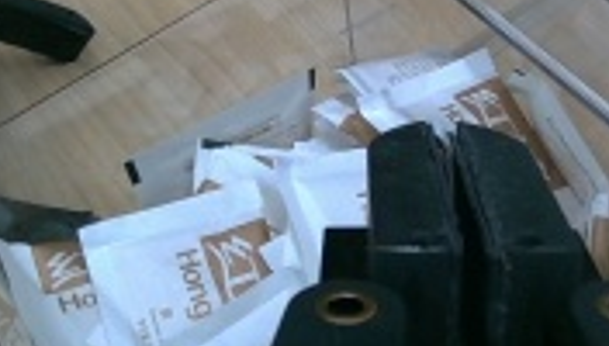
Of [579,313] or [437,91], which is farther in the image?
[437,91]

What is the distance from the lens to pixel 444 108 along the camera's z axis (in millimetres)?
230

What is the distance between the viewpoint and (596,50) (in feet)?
0.621

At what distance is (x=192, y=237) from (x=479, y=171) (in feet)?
0.416

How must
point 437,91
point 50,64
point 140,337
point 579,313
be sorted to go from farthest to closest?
point 50,64 > point 437,91 > point 140,337 > point 579,313

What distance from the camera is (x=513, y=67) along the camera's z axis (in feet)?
0.706

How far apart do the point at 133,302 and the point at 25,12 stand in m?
0.156

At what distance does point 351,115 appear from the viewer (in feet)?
0.792

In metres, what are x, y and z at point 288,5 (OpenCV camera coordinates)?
(-0.004, -0.053, 0.237)

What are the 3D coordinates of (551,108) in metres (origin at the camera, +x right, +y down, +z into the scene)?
(0.069, -0.018, 0.202)

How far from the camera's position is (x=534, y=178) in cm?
9.1

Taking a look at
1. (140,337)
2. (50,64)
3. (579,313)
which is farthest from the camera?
(50,64)

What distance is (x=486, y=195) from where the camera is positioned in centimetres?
8.8

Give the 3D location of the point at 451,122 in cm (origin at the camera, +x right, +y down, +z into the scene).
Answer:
(4.5, -1.5, 22.6)

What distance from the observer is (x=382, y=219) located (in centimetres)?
8.4

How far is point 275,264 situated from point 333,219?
0.064ft

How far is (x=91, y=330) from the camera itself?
0.662 ft

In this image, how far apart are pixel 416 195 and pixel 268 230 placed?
0.409 feet

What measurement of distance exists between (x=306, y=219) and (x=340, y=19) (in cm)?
8.3

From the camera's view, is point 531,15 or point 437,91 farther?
point 437,91

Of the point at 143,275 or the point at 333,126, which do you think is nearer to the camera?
the point at 143,275

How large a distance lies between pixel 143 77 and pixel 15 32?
0.400 ft

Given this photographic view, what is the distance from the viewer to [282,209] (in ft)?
0.689
